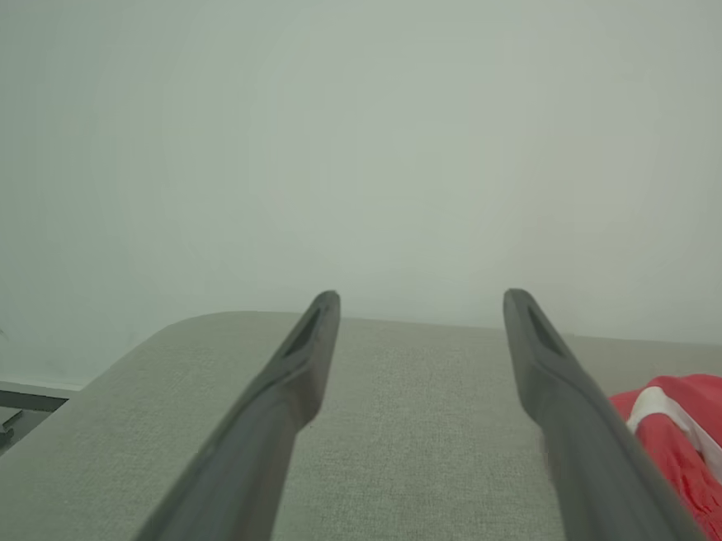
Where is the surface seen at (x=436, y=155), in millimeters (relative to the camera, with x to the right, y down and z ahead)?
(112, -168, 577)

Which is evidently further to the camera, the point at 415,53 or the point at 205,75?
the point at 205,75

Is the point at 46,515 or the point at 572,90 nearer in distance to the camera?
the point at 46,515

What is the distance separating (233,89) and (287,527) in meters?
0.565

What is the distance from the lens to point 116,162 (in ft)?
2.148

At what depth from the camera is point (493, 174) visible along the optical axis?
0.571m

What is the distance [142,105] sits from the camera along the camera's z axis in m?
0.625

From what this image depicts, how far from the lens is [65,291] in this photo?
738mm

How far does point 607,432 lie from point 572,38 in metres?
0.615

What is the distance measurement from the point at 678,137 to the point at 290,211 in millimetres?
584

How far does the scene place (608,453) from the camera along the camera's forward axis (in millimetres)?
58

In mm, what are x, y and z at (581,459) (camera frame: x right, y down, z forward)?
(37, 32, 61)

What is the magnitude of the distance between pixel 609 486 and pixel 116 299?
811 mm

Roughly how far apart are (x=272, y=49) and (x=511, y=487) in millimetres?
601

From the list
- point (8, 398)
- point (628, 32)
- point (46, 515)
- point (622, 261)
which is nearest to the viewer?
point (46, 515)

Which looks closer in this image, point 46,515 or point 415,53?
point 46,515

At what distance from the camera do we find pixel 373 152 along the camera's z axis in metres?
0.591

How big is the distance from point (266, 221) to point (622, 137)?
54.4 centimetres

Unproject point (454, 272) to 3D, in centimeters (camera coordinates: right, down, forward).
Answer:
(15.0, 0.3, 62.1)

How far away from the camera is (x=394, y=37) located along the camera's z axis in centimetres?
54.7

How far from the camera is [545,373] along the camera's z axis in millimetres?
76

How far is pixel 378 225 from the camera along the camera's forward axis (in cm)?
61.9

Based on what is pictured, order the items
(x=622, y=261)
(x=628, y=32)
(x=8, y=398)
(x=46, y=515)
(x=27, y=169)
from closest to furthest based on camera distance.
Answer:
(x=46, y=515) < (x=628, y=32) < (x=622, y=261) < (x=27, y=169) < (x=8, y=398)
